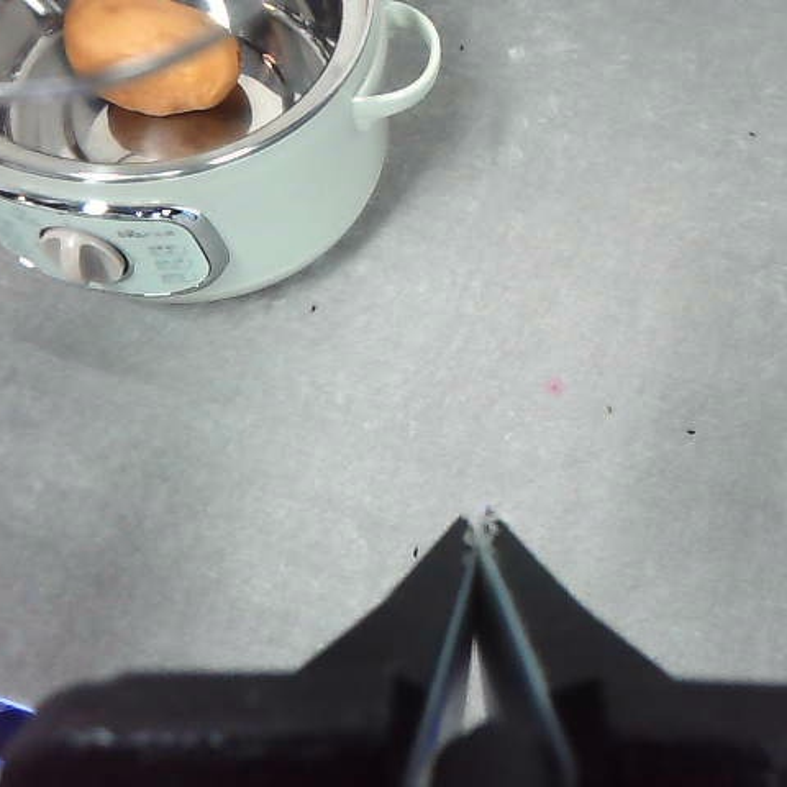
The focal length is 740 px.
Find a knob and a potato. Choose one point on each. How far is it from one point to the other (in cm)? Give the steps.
Knob: at (84, 258), depth ≈ 36.3 cm
Potato: at (109, 33), depth ≈ 38.8 cm
Difference across the image ≈ 12.2 cm
Depth difference = 38.8 − 36.3 = 2.5 cm
Distance = √(difference across the image² + depth difference²) = √(12.2² + 2.5²) = 12.5 cm
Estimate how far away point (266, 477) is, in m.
0.427
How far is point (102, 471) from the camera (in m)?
0.417
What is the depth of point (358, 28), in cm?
38.3
